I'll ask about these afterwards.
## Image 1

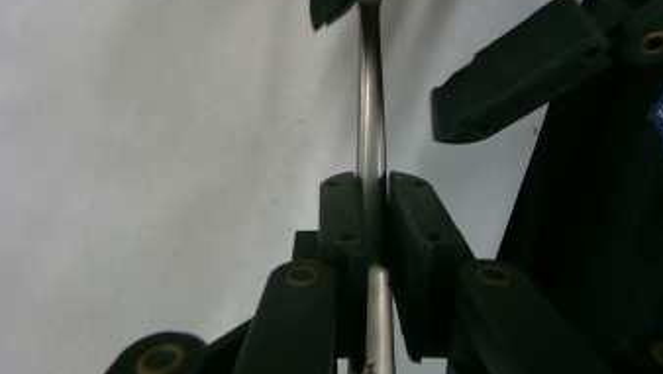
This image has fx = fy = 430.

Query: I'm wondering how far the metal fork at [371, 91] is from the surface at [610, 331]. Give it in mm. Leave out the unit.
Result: 192
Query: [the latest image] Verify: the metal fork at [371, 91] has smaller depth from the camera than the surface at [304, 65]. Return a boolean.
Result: True
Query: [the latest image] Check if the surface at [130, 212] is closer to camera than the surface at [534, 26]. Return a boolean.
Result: False
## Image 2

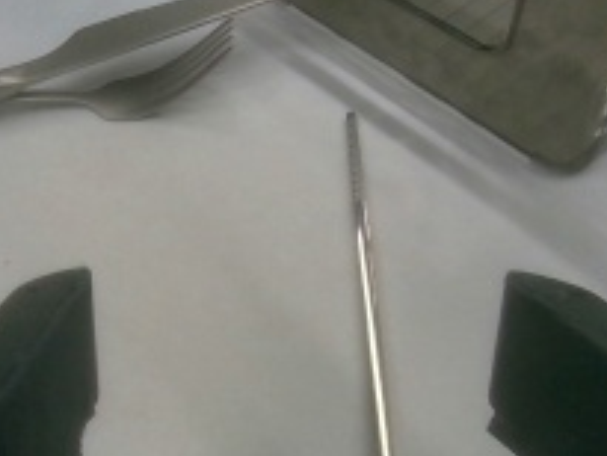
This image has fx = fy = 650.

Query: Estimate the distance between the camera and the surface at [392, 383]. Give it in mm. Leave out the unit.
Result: 180
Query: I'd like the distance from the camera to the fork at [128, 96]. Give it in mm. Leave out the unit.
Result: 247
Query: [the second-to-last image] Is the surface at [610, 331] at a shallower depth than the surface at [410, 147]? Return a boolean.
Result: False
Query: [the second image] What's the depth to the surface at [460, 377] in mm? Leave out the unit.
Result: 181
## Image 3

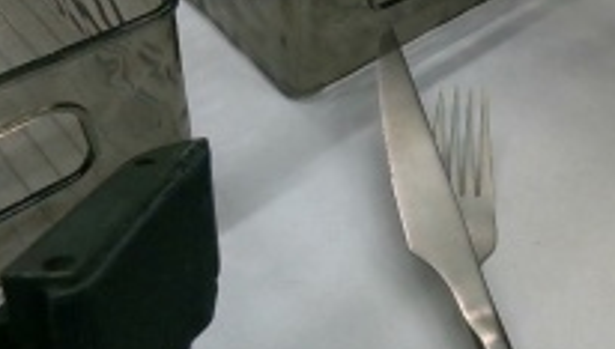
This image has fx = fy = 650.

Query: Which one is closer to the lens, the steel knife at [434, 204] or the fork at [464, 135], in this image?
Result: steel knife
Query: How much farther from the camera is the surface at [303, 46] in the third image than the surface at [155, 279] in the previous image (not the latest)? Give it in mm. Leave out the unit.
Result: 37
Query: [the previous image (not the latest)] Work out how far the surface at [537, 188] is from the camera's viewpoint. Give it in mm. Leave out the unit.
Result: 219
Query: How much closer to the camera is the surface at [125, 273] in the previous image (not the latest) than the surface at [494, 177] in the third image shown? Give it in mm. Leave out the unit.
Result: 36
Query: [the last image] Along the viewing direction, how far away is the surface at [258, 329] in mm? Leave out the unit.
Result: 203
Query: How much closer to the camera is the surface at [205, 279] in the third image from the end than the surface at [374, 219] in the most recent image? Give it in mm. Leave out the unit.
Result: 75
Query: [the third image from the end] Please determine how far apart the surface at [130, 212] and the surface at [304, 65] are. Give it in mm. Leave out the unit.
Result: 81
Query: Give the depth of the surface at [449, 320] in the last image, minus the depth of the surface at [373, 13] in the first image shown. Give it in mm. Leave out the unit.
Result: 109
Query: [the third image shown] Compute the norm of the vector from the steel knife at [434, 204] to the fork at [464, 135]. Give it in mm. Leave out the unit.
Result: 52
